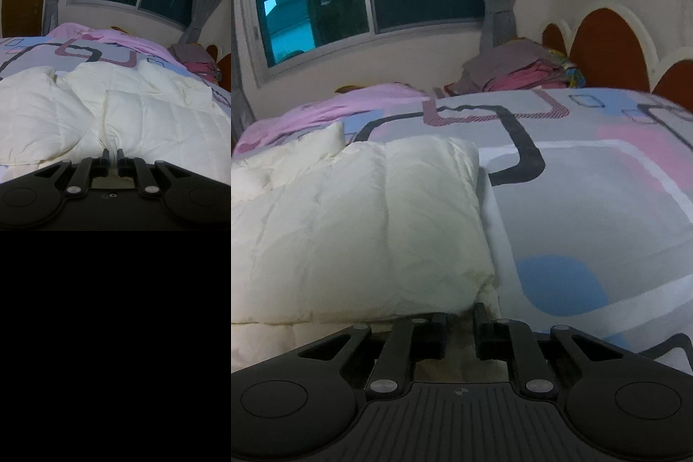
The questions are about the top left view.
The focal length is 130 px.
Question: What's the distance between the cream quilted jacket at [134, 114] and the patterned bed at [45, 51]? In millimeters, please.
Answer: 336 millimeters

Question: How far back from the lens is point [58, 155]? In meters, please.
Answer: 0.13 meters

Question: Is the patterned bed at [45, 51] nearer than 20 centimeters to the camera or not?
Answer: No

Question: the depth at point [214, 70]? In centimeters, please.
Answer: 104 centimeters

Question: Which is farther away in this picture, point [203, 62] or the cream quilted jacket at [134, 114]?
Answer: Point [203, 62]

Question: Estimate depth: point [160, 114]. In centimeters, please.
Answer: 19 centimeters

